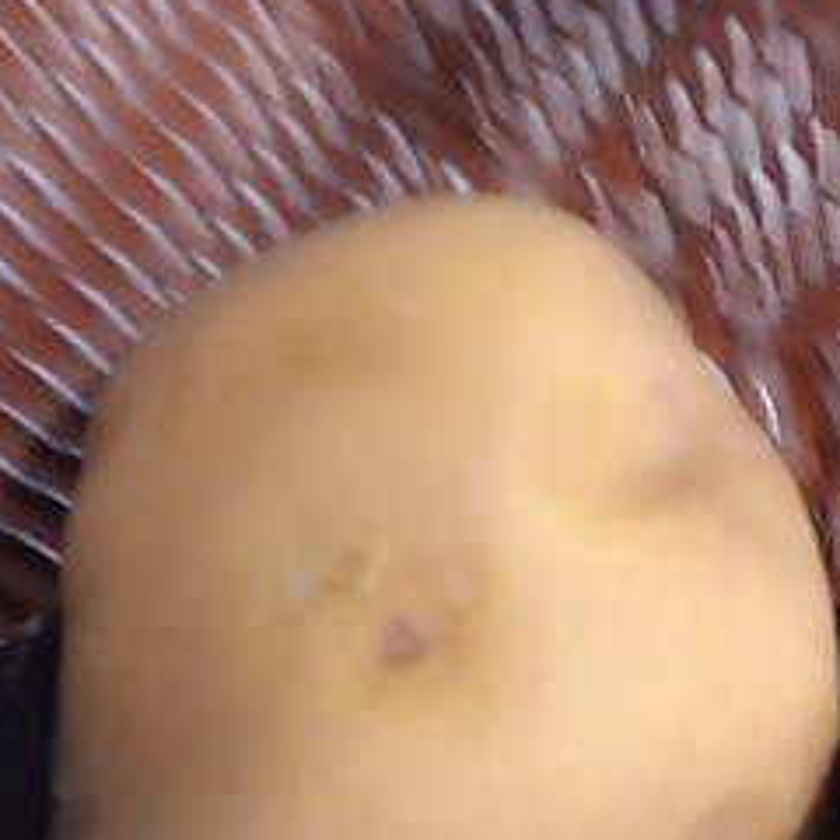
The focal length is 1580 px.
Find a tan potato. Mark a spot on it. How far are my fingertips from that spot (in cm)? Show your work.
Where the fingertips would meet: pixel (442, 669), depth: about 13.3 cm
Tan potato: pixel (453, 677), depth: about 10.2 cm
Ahead = object depth - fingertip depth = 10.2 - 13.3 = -3.1 cm
Right of the fingertips: about 0.1 cm
Down from the fingertips: about -0.6 cm
Straight-line distance = sqrt(ahead^2 + right^2 + down^2) = sqrt((-3.1)^2 + 0.1^2 + (-0.6)^2) = 3.2 cm
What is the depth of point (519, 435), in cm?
11.1
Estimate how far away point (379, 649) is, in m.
0.10
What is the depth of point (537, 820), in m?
0.10
